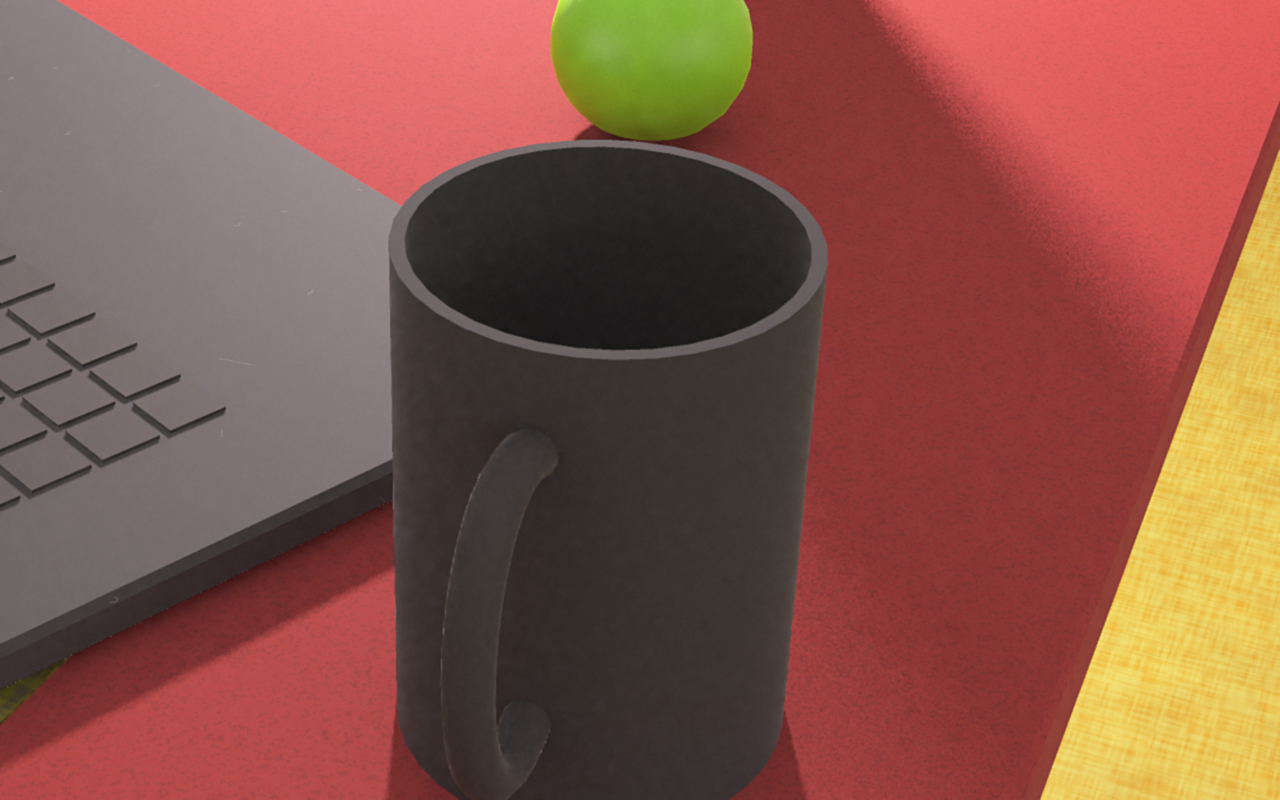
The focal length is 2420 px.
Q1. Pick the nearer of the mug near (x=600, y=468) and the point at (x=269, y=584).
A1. The mug near (x=600, y=468), by the look of it.

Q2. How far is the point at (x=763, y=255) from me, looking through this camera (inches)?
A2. Roughly 19.2 inches.

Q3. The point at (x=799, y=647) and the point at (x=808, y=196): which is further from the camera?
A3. The point at (x=808, y=196) lies farther out.

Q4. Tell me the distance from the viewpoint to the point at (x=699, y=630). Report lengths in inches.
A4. It's roughly 18.3 inches from the lens.

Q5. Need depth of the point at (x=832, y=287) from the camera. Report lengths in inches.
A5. 26.5 inches.

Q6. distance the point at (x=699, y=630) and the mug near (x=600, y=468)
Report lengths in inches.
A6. Around 1.8 inches.

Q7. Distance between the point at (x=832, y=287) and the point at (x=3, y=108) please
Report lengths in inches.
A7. roughly 9.9 inches

